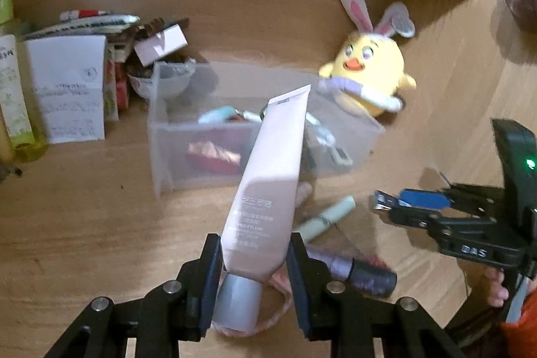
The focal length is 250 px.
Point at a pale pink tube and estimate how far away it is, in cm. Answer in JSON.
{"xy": [255, 237], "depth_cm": 11.4}
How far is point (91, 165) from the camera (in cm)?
23.0
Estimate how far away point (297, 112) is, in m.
0.199
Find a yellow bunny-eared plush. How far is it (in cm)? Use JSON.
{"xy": [371, 60], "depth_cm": 37.3}
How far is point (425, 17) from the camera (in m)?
0.324
